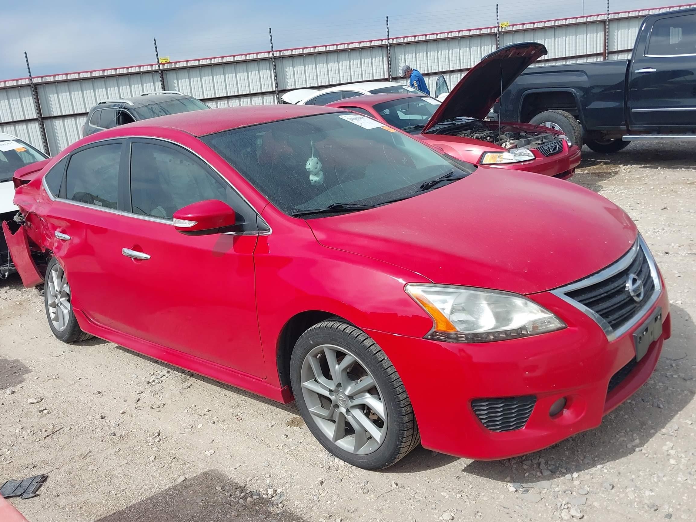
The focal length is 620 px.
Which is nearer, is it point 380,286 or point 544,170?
point 380,286

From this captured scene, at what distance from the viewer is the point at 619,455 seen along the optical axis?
2.82 m

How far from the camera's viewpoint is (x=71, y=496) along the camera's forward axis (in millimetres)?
3078

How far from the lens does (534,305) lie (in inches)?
97.1

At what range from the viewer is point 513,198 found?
323cm

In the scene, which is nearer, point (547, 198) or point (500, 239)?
point (500, 239)

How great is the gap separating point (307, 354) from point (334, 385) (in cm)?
19

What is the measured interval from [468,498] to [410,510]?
0.86 ft

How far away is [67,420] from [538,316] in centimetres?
296

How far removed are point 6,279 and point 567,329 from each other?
264 inches

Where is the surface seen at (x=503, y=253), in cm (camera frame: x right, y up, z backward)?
(66, 3, -264)

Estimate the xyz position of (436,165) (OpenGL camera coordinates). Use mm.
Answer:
(542, 586, -3813)

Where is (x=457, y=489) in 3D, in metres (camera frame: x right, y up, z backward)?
(0.49, -1.02, -2.76)

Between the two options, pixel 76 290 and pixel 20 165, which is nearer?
pixel 76 290

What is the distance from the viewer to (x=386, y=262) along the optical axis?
2617 millimetres

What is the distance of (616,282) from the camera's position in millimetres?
2718

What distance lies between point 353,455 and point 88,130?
35.1 feet

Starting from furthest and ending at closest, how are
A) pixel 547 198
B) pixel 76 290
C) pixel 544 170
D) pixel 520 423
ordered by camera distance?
pixel 544 170 → pixel 76 290 → pixel 547 198 → pixel 520 423

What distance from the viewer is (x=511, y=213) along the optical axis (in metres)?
3.01

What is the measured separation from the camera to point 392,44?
18.7m

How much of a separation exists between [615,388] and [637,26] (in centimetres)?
1866

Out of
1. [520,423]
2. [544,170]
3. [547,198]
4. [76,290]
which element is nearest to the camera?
[520,423]

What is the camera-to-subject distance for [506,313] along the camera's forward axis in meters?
2.46
